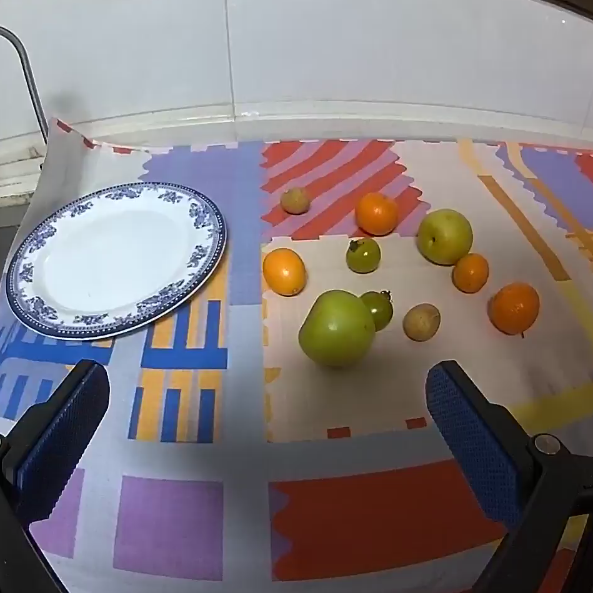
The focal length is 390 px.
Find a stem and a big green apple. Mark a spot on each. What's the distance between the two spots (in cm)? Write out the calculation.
Stem: at (522, 335), depth ~ 25.7 cm
Big green apple: at (336, 328), depth ~ 22.9 cm
Difference in the image plane ~ 16.5 cm
Depth difference = 25.7 - 22.9 = 2.8 cm
Distance = sqrt(difference in the image plane**2 + depth difference**2) = sqrt(16.5**2 + 2.8**2) = 16.7 cm
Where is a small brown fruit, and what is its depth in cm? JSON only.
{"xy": [420, 322], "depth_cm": 25.2}
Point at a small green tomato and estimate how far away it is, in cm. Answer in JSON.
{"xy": [377, 309], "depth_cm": 26.4}
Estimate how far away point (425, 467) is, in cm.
19.2
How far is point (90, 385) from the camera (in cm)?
8.9
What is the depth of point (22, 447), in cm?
6.0
